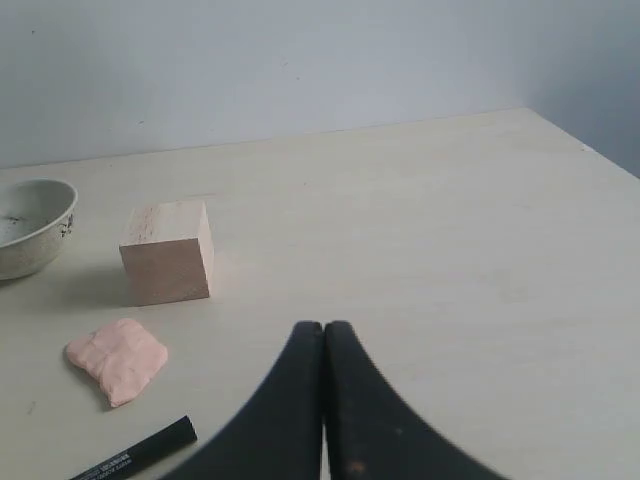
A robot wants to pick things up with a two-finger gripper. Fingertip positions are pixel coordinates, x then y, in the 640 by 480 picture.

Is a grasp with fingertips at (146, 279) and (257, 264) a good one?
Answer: No

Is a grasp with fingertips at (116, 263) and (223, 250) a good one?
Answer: Yes

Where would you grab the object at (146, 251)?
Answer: [[117, 261], [223, 248]]

